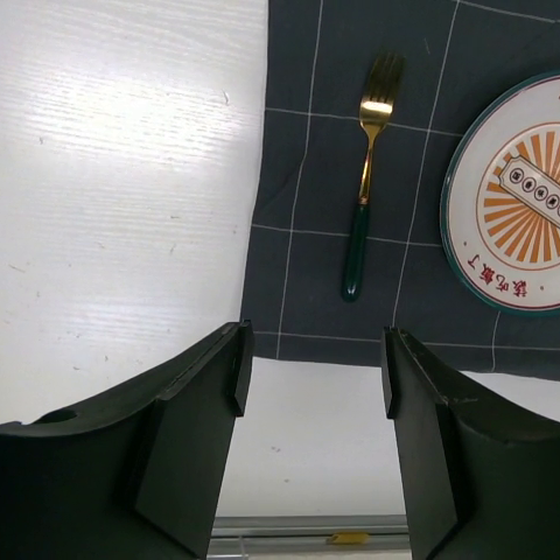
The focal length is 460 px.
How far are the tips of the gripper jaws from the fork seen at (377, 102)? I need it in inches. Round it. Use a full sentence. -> The fork seen at (377, 102) sits 10 in from the gripper's fingertips.
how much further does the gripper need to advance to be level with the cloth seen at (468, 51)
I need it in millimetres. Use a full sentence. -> Measured along the approach axis, the fingertips are short of the cloth seen at (468, 51) by 263 mm.
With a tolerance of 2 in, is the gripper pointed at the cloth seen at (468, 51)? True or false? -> false
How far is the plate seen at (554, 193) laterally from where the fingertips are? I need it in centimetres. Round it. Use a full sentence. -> The horizontal offset in the image from the tool tip to the plate seen at (554, 193) is 19 cm to the right.
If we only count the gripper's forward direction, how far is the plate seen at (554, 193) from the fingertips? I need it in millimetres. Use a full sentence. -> Counting only the direction the gripper points, the plate seen at (554, 193) is ahead of the jaw tips by 222 mm.
